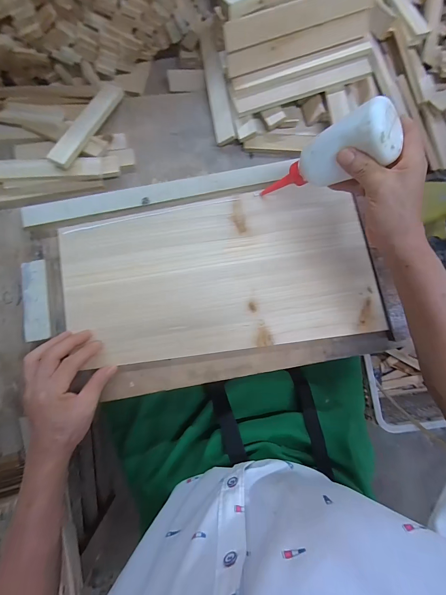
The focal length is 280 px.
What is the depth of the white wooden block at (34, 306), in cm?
36.5
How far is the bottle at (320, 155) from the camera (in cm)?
33.4
